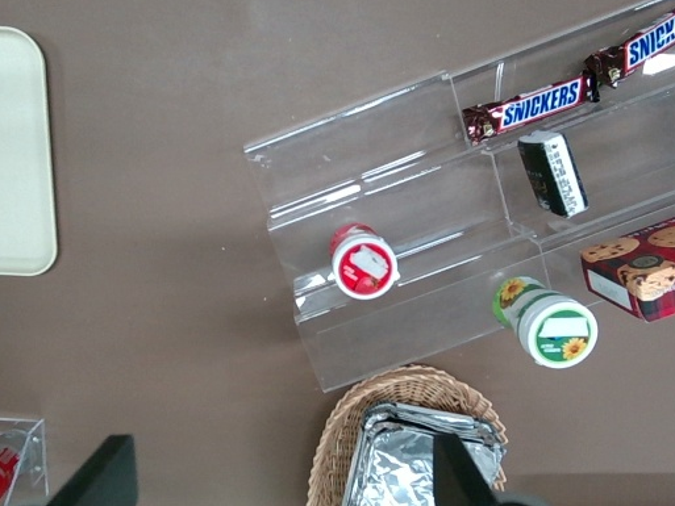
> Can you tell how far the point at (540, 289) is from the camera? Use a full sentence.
The point at (540, 289) is at a depth of 40.6 cm.
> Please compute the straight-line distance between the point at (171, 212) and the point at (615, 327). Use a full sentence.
As the crow flies, the point at (171, 212) to the point at (615, 327) is 53.2 cm.
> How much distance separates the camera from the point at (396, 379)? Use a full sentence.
From the viewpoint of this photo, the point at (396, 379) is 61.5 cm away.
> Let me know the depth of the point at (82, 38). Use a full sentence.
Measured from the camera, the point at (82, 38) is 52.9 cm away.
